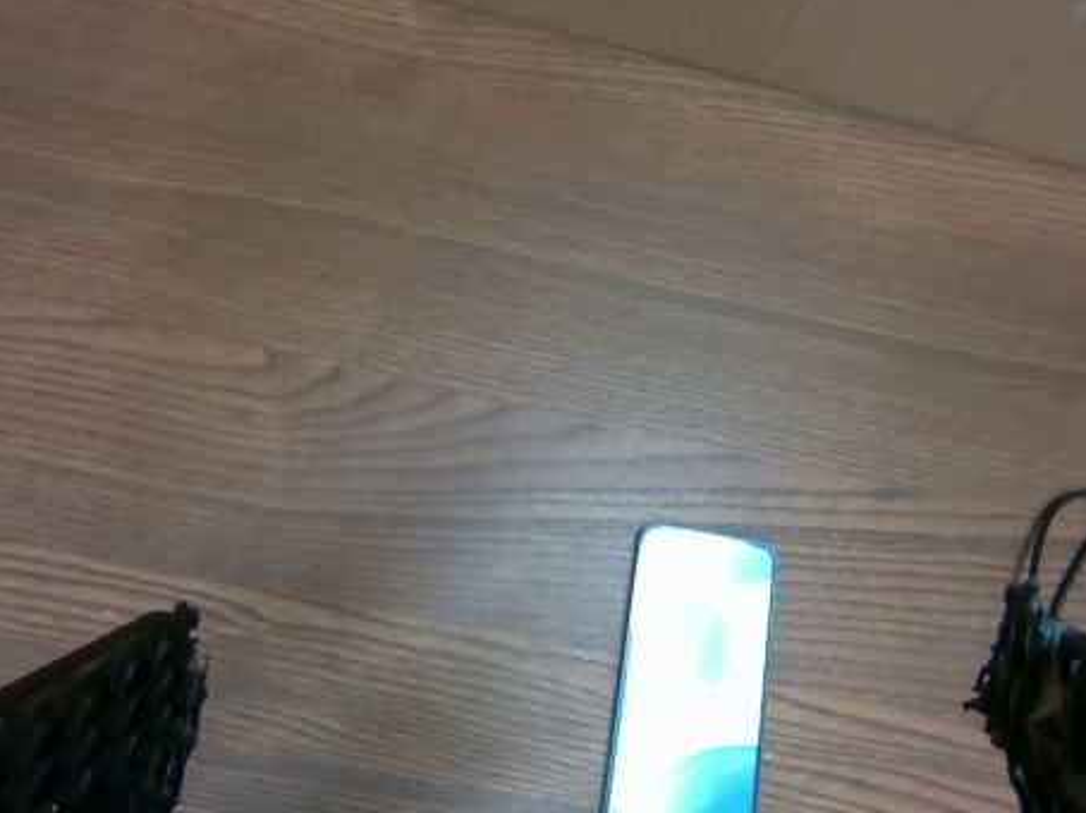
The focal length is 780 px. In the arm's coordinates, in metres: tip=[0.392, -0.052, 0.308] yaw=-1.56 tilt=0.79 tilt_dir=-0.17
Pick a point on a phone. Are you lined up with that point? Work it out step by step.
Phone: pixel (682, 768)
Where the gripper would land if lowered straight down: (458, 644)
Gap right in the image ≈ 0.113 m
Gap up in the image ≈ -0.058 m
Image right, in the arm's axes = (cos(yaw), sin(yaw)) = (cos(-1.56), sin(-1.56)) = (0.011, -1.000)
Image up, in the arm's axes = (-sin(yaw), cos(yaw)) = (1.000, 0.011)
Move = gap right × image right + gap up × image up = 0.113 × (0.011, -1.000) + (-0.058) × (1.000, 0.011) = (-0.057, -0.114) m
New position = tip + move = (0.392, -0.052) + (-0.057, -0.114) = (0.335, -0.166) m
Distance to move = √((-0.057)² + (-0.114)²) = 0.127 m
Lined up (within 0.02 m)? 0.127 ≥ 0.02, so no
